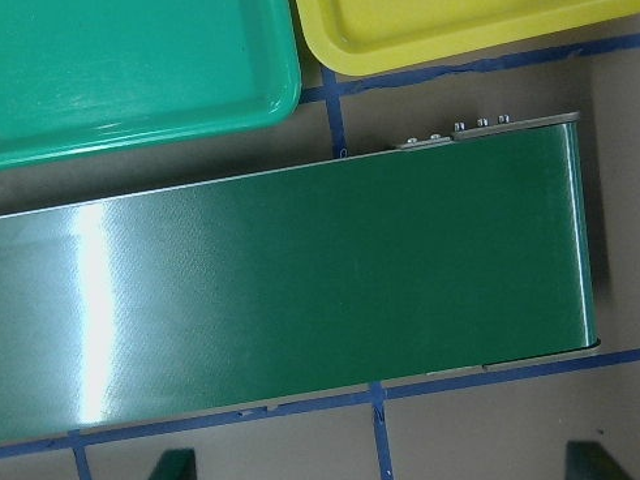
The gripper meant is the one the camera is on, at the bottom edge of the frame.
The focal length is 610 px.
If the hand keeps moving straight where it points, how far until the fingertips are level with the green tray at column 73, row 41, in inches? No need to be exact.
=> Around 11 in
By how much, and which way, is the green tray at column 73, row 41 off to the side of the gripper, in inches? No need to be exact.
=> 8 in left
